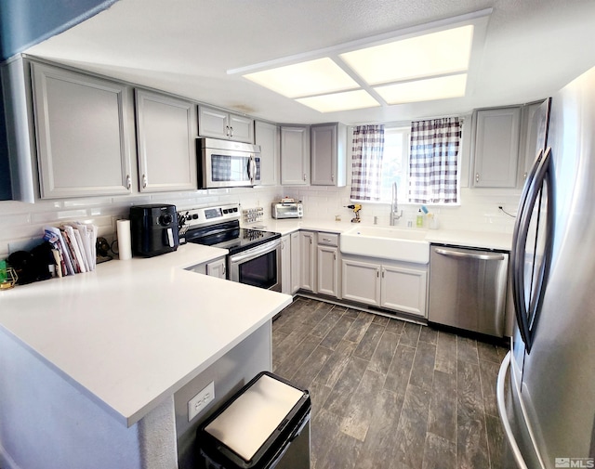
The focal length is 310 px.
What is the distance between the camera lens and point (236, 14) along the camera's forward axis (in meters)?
1.26

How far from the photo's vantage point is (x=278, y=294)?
1.59 metres

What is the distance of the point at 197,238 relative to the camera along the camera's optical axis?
116 inches

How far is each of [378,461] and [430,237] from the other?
2.08m

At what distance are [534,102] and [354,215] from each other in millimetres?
2062

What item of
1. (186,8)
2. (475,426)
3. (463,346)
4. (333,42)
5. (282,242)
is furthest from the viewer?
(282,242)

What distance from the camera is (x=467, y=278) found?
2.87 meters

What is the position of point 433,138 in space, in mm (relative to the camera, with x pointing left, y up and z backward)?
(-1495, 1051, -3453)

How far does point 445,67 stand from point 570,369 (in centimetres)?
174

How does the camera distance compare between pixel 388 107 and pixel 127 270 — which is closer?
pixel 127 270

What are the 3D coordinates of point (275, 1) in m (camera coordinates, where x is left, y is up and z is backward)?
(0.08, 0.87, -1.17)

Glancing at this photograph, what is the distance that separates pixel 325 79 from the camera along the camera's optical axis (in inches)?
83.2

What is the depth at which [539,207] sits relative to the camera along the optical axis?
1.14m

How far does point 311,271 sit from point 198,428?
2.70 metres

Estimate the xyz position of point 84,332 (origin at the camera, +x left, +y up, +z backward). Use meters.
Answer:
(0.83, -0.38, -1.22)

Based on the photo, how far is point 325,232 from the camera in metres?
3.60

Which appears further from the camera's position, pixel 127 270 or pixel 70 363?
pixel 127 270

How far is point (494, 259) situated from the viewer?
2736 mm

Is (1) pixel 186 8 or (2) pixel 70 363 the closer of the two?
(2) pixel 70 363

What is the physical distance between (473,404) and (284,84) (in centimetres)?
257

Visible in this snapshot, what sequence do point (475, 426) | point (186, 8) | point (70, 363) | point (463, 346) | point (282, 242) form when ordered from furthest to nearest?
1. point (282, 242)
2. point (463, 346)
3. point (475, 426)
4. point (186, 8)
5. point (70, 363)

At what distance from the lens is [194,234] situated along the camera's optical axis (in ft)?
9.66

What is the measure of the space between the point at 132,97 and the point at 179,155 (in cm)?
52
